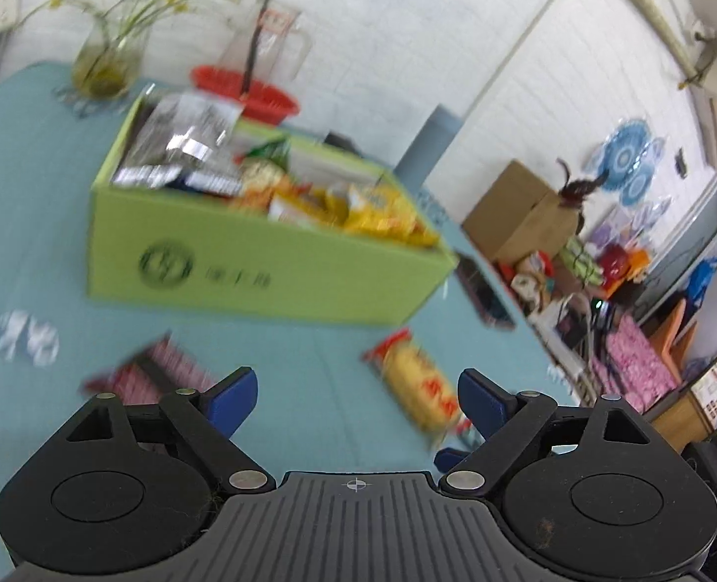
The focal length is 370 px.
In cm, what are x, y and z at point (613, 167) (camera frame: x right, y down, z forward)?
(89.7, -43.1, 101.9)

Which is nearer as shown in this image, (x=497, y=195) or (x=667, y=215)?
(x=497, y=195)

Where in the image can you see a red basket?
(255, 94)

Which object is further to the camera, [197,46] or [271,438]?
[197,46]

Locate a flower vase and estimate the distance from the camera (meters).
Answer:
(105,60), 0.343 meters

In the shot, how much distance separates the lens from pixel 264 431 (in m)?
0.214

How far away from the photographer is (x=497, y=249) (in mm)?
902

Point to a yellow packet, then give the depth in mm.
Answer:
(417, 386), 285 mm

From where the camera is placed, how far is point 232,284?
24.1 cm

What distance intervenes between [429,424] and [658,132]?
1.456 m

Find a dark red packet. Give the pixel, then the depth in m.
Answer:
(155, 372), 0.173 m

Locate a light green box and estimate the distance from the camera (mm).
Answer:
(254, 278), 243 mm

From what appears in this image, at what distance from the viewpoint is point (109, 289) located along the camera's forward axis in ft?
0.658

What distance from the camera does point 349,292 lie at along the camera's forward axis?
291 millimetres

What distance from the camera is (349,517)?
5.2 cm

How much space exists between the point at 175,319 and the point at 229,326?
40 mm

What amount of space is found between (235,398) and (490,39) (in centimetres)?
82.6

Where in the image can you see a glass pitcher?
[268,41]

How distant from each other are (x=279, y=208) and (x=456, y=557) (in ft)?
0.796

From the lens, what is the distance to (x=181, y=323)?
235 millimetres

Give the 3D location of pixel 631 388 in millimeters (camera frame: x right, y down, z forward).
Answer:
(929, 338, 972)

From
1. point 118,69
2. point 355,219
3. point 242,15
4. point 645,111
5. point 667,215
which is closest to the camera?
point 355,219

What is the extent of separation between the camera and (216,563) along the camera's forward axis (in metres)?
0.039
